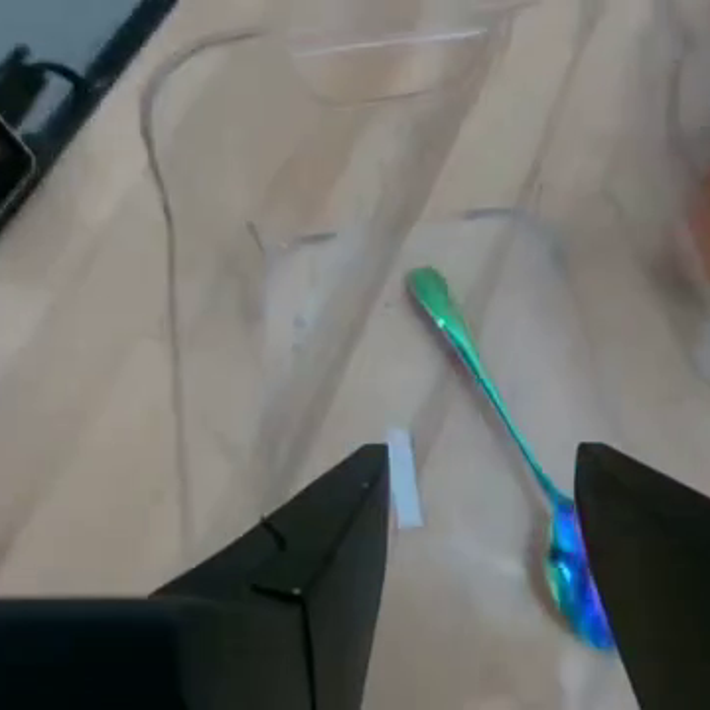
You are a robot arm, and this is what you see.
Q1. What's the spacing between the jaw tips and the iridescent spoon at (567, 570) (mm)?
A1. around 152 mm

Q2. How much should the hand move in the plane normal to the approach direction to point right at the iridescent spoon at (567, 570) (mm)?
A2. right: 45 mm and down: 104 mm

